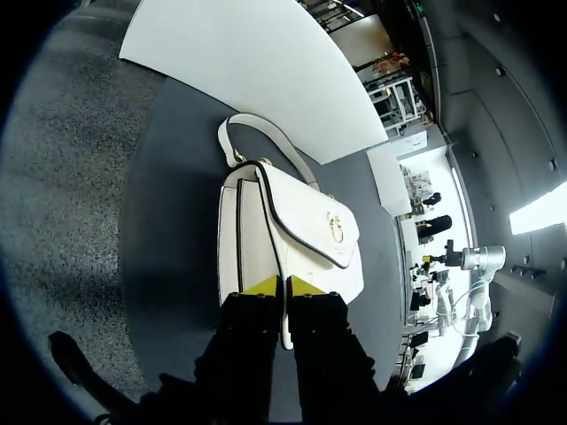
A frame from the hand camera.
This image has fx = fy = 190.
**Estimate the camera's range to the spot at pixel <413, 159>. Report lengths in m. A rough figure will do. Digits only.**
4.46

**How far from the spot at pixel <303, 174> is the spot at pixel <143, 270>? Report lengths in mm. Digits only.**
257

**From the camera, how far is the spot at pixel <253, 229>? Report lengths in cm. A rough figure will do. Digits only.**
13

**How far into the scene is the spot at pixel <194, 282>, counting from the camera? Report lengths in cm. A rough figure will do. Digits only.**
13

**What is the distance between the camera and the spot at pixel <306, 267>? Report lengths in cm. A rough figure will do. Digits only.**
14

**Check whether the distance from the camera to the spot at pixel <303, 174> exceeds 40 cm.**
No.

